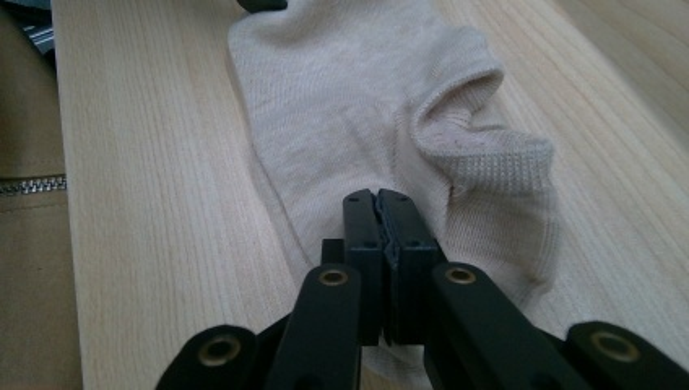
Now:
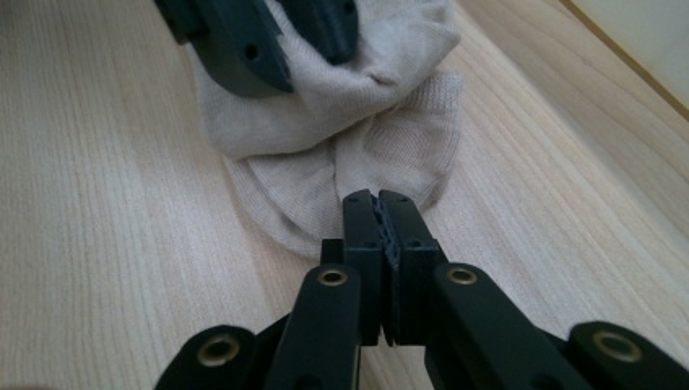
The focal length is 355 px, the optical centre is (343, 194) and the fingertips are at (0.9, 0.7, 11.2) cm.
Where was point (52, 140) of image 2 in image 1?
[136, 141]
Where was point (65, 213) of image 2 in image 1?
[150, 213]
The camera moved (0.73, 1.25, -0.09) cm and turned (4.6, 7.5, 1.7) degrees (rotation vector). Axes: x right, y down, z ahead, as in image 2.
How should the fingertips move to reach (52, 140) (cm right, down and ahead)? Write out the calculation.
Match in image 1: (136, 141)
Lens distortion: small
Corrected for the turn = (136, 141) rotated by (-4.6, -7.5, -1.7) degrees = (69, 174)
Shift in y = 174 - 140 = 34 px
Pixels from centre = 174 - 194 = -20 px
Depth = (focal length * move down - pixels from centre * move ahead) / shift = (355 * 1.25 - (-20) * (-0.09)) / 34 = (443.75 - 1.8) / 34 = 441.95 / 34 = 13.0 cm
Right of the camera = (x - centre x) * depth / focal length = (52 - 343) * 13.0 / 355 = -10.7 cm
Down from the camera = (y - centre y) * depth / focal length = (140 - 194) * 13.0 / 355 = -2.0 cm
Offset = (right, down, depth) - fingertips = (-10.7, -2.0, 13.0) - (0.9, 0.7, 11.2) = (-11.6, -2.7, 1.8) cm
Between the fingers? no
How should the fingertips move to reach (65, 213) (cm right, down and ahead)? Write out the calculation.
Match in image 1: (150, 213)
Lens distortion: small
Corrected for the turn = (150, 213) rotated by (-4.6, -7.5, -1.7) degrees = (84, 252)
Shift in y = 252 - 213 = 39 px
Pixels from centre = 252 - 194 = 58 px
Depth = (focal length * move down - pixels from centre * move ahead) / shift = (355 * 1.25 - 58 * (-0.09)) / 39 = (443.75 - (-5.22)) / 39 = 448.97 / 39 = 11.5 cm
Right of the camera = (x - centre x) * depth / focal length = (65 - 343) * 11.5 / 355 = -9.0 cm
Down from the camera = (y - centre y) * depth / focal length = (213 - 194) * 11.5 / 355 = 0.6 cm
Offset = (right, down, depth) - fingertips = (-9.0, 0.6, 11.5) - (0.9, 0.7, 11.2) = (-9.9, -0.1, 0.3) cm
Between the fingers? no
